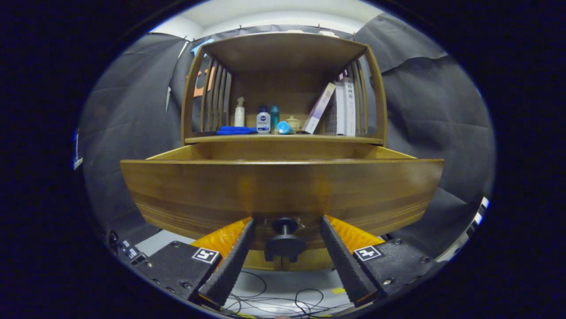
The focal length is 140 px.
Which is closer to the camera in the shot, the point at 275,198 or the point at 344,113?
the point at 275,198

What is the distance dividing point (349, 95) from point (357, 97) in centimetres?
3.4

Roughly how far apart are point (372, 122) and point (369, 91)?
30.0cm

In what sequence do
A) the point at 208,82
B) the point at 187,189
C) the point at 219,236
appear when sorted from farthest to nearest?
the point at 208,82 → the point at 187,189 → the point at 219,236

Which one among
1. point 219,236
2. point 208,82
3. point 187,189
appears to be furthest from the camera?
point 208,82

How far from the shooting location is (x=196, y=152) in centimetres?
32.2

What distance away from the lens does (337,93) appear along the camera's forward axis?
459mm

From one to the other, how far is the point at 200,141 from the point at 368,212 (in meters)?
0.383

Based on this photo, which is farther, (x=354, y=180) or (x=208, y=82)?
(x=208, y=82)

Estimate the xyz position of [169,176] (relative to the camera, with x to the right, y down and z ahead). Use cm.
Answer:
(-13.4, 1.9, 11.9)

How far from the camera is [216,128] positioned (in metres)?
0.506

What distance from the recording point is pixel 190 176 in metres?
0.120

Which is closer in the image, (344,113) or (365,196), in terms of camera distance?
(365,196)

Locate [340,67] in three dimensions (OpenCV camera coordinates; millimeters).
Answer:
(245, -495, 476)

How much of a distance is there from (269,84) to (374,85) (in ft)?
1.571

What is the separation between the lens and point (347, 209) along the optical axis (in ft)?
0.458

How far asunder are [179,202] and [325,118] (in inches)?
25.94

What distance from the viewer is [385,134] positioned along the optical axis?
1.004 feet

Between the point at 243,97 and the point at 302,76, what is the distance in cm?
31.3

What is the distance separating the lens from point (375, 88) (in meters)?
0.303

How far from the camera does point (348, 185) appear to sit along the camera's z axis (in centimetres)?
13.0

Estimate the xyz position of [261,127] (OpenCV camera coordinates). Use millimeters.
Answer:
(-113, -172, 601)

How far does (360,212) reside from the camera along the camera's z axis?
143 millimetres
